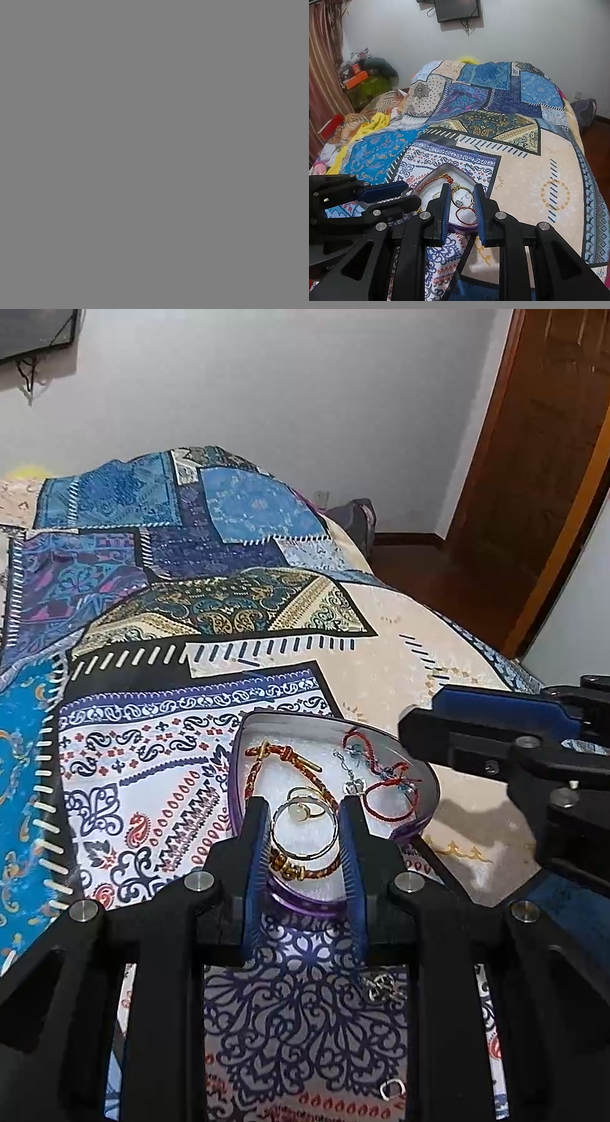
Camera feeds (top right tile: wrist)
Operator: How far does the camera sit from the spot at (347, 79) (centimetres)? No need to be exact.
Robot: 113 centimetres
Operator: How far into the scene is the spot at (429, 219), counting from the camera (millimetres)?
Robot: 73 millimetres
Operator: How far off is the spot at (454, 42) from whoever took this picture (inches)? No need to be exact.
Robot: 43 inches
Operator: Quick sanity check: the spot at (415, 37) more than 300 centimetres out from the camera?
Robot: nope
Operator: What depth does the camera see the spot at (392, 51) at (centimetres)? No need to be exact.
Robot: 127 centimetres
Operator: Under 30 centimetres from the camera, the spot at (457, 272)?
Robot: yep
